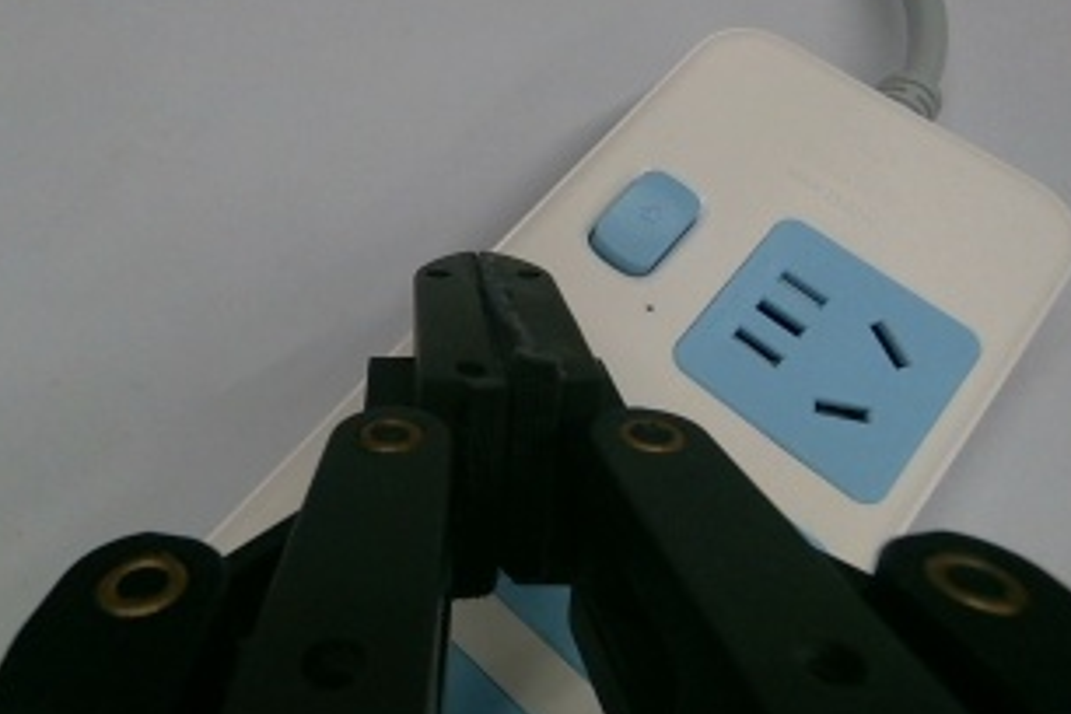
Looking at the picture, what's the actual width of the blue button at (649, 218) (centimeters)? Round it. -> 1 centimeter
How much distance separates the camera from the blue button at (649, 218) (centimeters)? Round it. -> 12 centimeters
